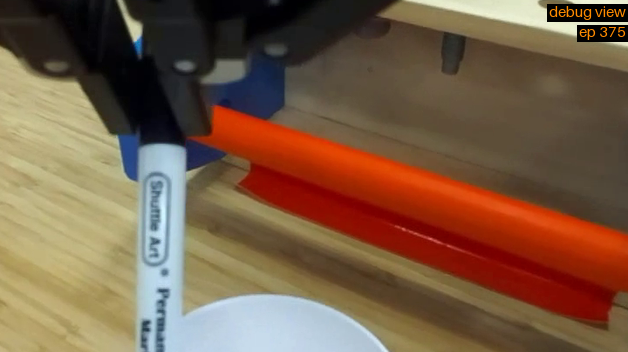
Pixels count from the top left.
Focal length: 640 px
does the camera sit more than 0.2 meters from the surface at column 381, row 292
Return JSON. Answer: {"estimate": true}
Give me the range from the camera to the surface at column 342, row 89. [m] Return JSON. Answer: {"estimate_m": 0.38}
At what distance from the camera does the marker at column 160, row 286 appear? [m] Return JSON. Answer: {"estimate_m": 0.16}
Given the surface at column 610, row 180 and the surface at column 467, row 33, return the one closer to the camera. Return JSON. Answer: {"estimate": "surface at column 467, row 33"}
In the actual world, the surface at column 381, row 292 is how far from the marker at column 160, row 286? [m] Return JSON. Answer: {"estimate_m": 0.15}
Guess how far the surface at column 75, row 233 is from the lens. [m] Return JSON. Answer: {"estimate_m": 0.32}
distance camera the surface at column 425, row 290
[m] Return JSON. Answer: {"estimate_m": 0.30}
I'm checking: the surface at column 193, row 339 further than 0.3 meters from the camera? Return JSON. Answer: {"estimate": false}
